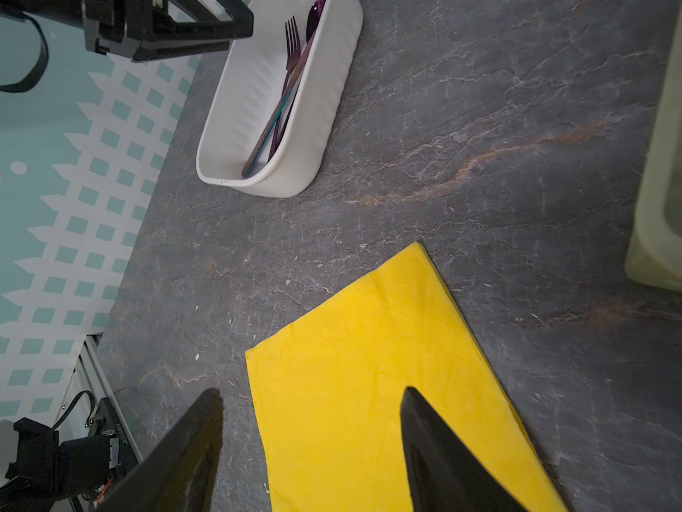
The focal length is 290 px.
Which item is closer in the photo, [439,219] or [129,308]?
[439,219]

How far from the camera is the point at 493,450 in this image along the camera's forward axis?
0.577 feet

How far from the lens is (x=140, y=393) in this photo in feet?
1.325

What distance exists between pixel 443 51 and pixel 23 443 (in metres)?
0.570

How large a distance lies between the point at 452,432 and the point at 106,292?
0.766 metres

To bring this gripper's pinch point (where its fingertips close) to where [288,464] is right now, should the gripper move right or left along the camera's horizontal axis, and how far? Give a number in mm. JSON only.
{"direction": "left", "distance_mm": 34}

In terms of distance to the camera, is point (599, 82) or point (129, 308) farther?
point (129, 308)

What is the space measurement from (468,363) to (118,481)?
1.540 feet

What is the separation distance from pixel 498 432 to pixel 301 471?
0.496ft

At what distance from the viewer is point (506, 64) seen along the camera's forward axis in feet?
0.723

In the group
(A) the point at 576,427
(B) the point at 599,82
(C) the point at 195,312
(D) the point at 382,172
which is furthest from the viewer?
(C) the point at 195,312

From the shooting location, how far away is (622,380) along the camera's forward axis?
0.518ft

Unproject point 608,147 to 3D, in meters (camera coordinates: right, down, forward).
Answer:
(0.152, -0.058, 0.179)

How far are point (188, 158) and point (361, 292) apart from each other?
1.432 feet

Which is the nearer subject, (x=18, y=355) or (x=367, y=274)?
(x=367, y=274)

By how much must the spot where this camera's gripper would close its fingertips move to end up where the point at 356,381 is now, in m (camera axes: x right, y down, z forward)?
(0.022, 0.043, 0.132)

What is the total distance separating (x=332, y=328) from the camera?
0.818 feet

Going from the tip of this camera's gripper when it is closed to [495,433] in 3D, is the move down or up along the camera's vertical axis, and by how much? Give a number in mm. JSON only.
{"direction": "down", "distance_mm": 47}

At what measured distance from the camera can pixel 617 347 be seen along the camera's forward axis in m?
0.161

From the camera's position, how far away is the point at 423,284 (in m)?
0.216

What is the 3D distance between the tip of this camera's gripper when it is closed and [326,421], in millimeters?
158

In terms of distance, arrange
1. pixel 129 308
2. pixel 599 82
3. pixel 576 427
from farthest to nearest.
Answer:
pixel 129 308
pixel 599 82
pixel 576 427

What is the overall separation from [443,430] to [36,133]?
0.736 meters

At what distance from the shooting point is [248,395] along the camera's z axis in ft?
0.944

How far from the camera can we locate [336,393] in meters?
0.234

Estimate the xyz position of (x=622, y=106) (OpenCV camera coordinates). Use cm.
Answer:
(16.0, -8.1, 18.0)

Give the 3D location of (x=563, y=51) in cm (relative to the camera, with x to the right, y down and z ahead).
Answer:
(14.6, -12.7, 20.2)
